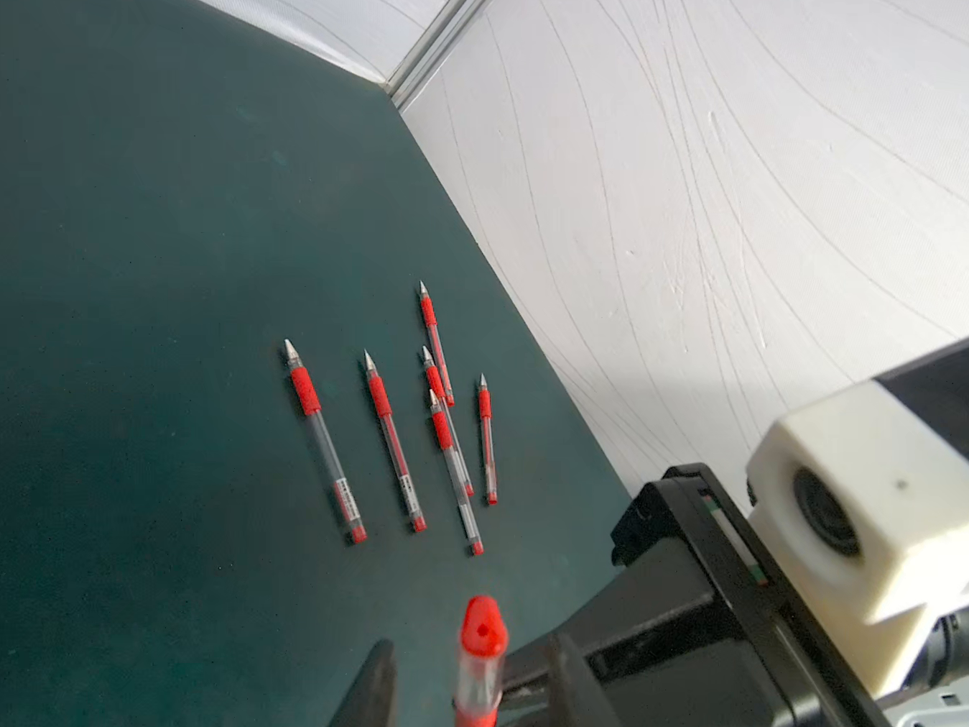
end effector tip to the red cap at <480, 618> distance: 0.9 cm
